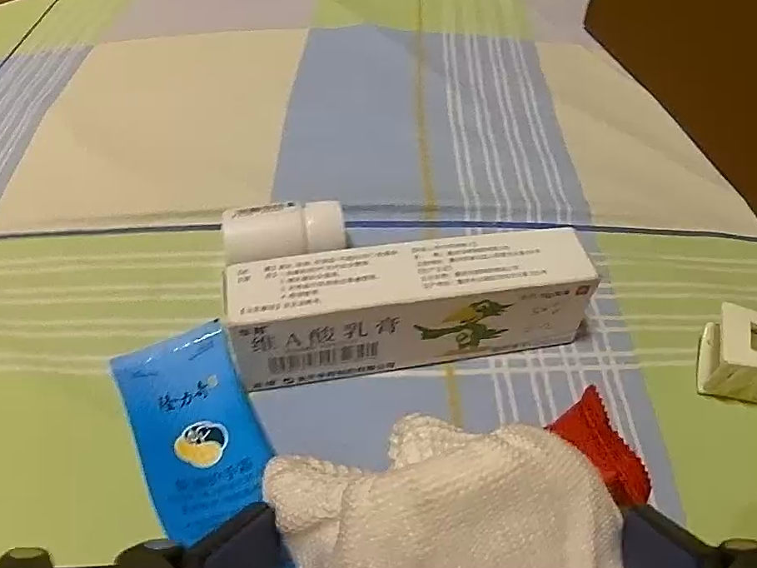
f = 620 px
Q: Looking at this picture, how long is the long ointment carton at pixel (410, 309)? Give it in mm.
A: 121 mm
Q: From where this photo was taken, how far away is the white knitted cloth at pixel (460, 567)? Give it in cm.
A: 12.8 cm
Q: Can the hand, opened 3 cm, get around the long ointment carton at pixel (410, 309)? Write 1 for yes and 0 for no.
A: 0
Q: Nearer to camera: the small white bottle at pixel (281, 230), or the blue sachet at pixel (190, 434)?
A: the blue sachet
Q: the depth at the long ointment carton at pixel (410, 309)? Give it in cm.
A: 19.4 cm
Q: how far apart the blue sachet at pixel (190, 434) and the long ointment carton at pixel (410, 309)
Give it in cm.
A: 8.2 cm
